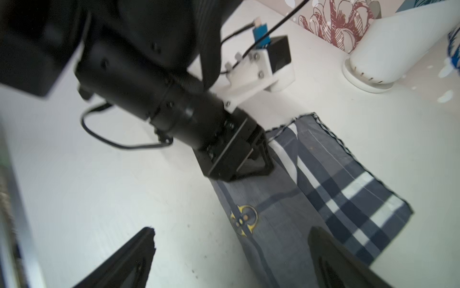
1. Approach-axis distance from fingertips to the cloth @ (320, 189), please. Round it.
about 0.13m
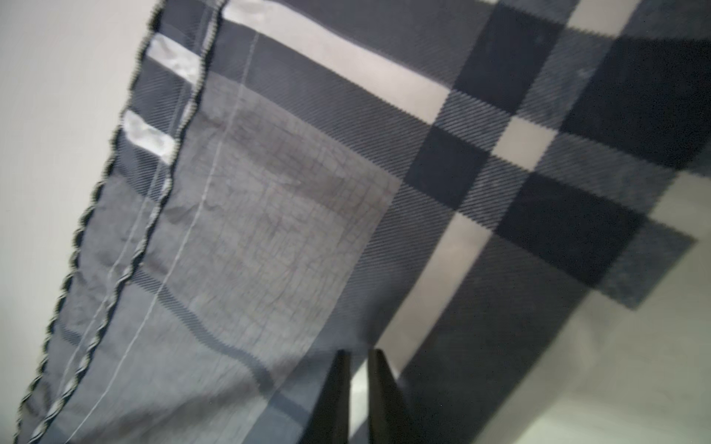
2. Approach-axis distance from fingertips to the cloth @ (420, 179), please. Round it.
about 0.03m
